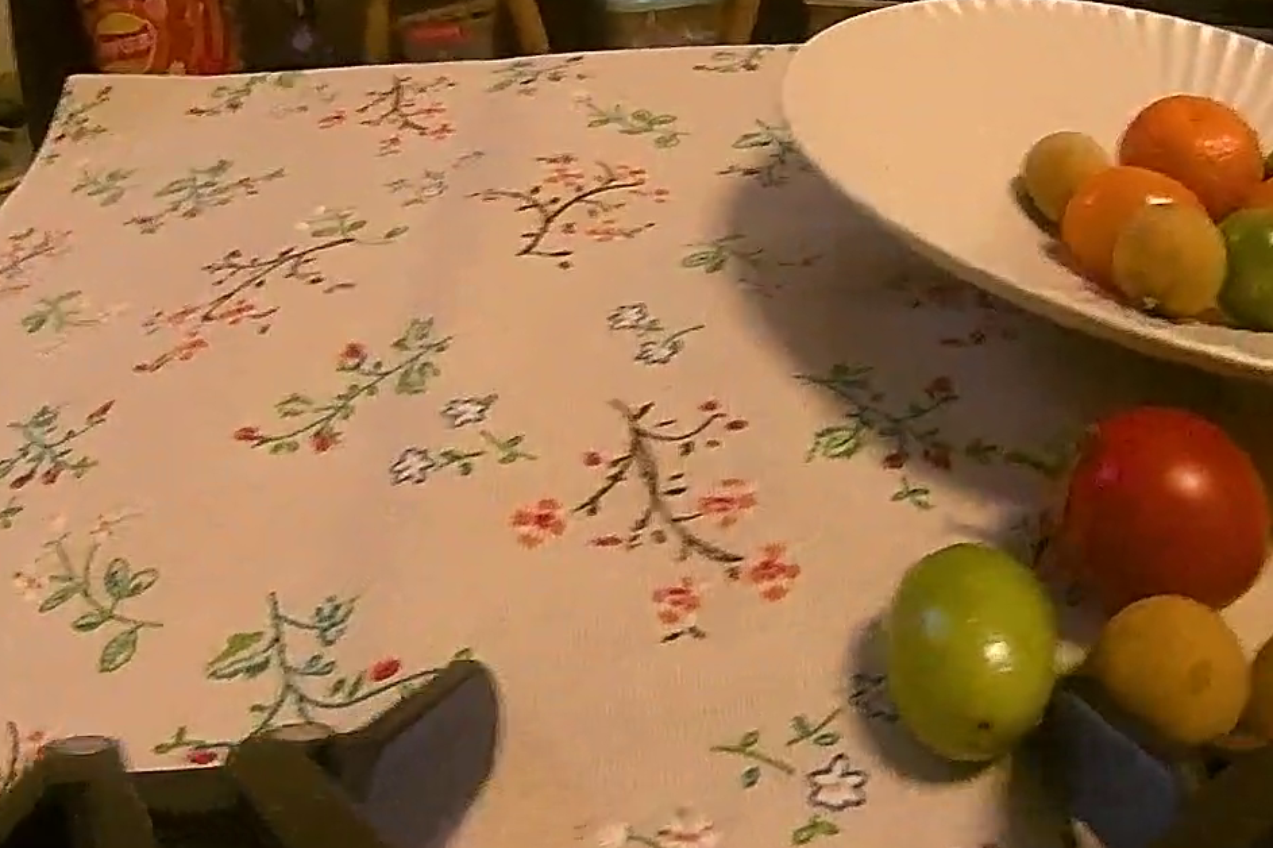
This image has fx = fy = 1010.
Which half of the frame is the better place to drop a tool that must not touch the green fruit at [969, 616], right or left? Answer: left
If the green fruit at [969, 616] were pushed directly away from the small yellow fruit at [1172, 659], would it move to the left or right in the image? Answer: left
